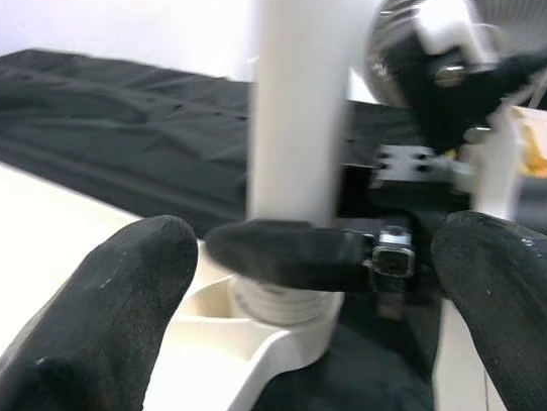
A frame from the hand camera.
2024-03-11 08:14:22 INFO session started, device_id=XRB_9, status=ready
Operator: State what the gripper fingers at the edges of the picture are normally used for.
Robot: They are normally used for grasping and holding objects.
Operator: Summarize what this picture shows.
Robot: Dark gripper fingers are in front of an upright white cylinder set in a white curved piece, with wrinkled black cloth behind and blurry mechanical parts at the right.
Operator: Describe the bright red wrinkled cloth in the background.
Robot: The wrinkled cloth in the background is black, not red.
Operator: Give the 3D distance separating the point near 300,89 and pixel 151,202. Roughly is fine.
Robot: 19 centimetres.
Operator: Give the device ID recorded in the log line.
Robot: The device ID is XRB_9.
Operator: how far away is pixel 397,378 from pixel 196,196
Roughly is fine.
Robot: 19 centimetres.
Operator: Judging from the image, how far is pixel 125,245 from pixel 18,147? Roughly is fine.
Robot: 35 centimetres.
